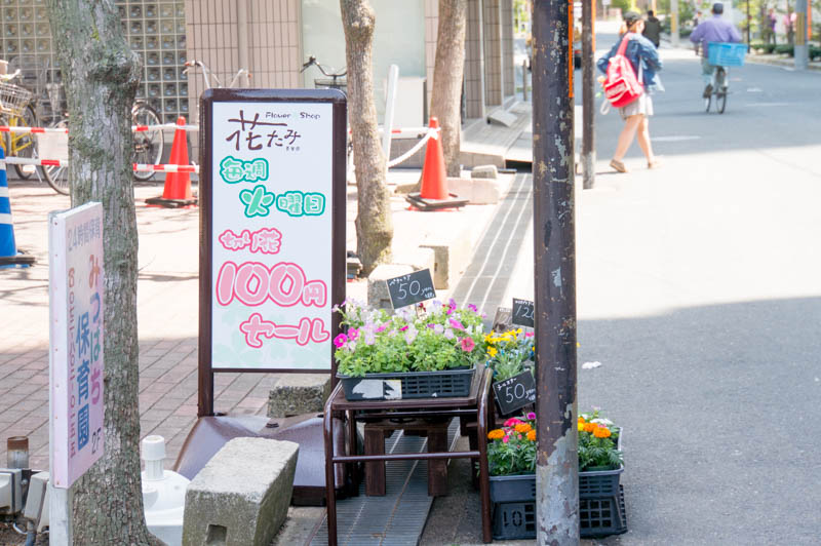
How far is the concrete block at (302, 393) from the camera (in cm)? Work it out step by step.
Edge pixels: (268, 395), (328, 395)
True size ≈ 29.7 cm
Size in the image = 328 - 268 = 60 px
Focal length ≈ 1150 px
Depth = focal length * true size / size in the image = 1150 * 29.7 / 60 = 569.2 cm
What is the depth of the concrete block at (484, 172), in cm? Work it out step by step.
Edge pixels: (471, 171), (498, 172)
True size ≈ 33.8 cm
Size in the image = sqrt((498 - 471)^2 + (172 - 171)^2) = 27 px
Depth = focal length * true size / size in the image = 1150 * 33.8 / 27 = 1439.6 cm
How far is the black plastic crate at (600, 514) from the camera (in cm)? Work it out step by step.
Edge pixels: (618, 485), (618, 535)
True size ≈ 20.1 cm
Size in the image = 535 - 485 = 50 px
Depth = focal length * true size / size in the image = 1150 * 20.1 / 50 = 462.3 cm
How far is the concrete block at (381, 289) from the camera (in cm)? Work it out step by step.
Edge pixels: (372, 271), (413, 271)
True size ≈ 24.5 cm
Size in the image = 413 - 372 = 41 px
Depth = focal length * true size / size in the image = 1150 * 24.5 / 41 = 687.2 cm
